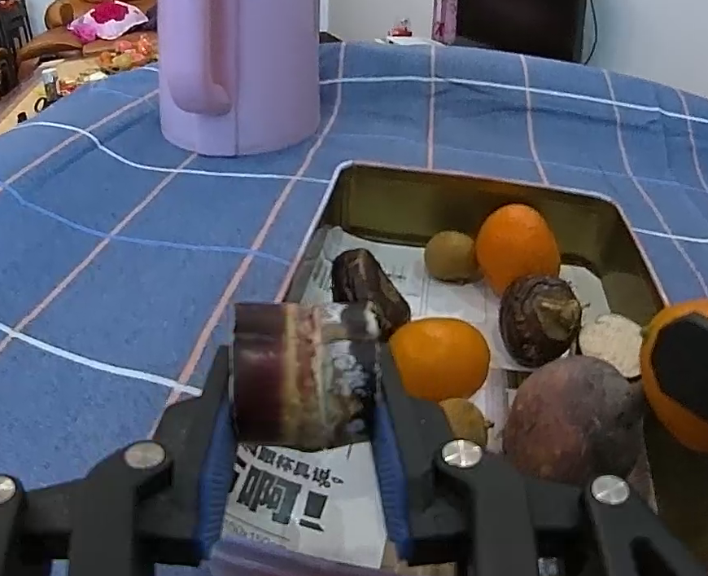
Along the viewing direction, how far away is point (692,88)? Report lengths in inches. About 45.4 in from the camera.
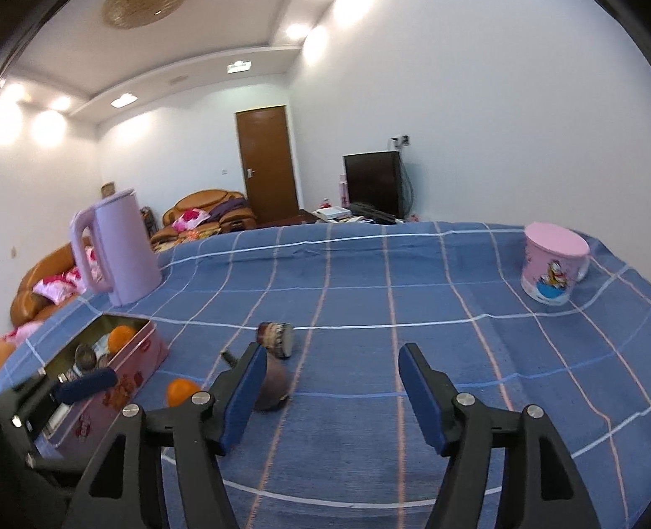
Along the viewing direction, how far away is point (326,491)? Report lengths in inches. About 4.4 in from the camera.
